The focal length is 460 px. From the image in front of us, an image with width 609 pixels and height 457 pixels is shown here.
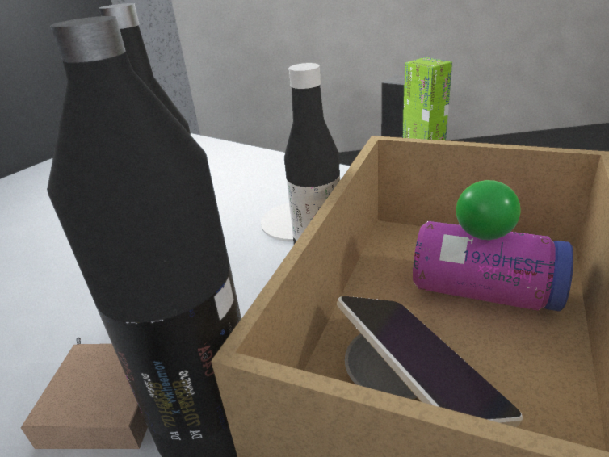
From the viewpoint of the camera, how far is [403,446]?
25.6 cm

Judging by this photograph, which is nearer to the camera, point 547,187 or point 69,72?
point 69,72

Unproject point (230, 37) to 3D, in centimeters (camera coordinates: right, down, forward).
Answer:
(-38.7, -99.9, 238.8)

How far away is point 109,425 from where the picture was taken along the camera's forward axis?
0.357 metres

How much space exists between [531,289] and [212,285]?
0.302 m

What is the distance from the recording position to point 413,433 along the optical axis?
0.246 meters

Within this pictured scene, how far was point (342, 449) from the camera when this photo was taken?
0.920ft

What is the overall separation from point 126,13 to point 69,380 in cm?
32.2

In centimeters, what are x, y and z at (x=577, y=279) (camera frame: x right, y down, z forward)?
(29.3, 5.5, 49.1)

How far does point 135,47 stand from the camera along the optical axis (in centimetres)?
41.1

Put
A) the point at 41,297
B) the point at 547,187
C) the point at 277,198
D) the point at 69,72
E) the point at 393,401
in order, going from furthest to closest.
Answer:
the point at 277,198 > the point at 41,297 > the point at 547,187 > the point at 393,401 > the point at 69,72

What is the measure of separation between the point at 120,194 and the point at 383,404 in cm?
17.5

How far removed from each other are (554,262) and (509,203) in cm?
7.3

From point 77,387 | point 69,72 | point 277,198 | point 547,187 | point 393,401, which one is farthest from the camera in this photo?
point 277,198

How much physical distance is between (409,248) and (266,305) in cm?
28.9

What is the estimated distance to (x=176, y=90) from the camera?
6.729 ft

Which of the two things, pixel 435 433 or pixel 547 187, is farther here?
pixel 547 187

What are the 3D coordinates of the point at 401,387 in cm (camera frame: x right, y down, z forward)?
(8.2, 13.5, 39.0)

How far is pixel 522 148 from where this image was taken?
507 mm

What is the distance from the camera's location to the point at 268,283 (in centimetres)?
34.3

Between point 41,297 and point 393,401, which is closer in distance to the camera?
point 393,401

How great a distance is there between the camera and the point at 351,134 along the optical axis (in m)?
2.726

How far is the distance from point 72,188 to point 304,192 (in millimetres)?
284
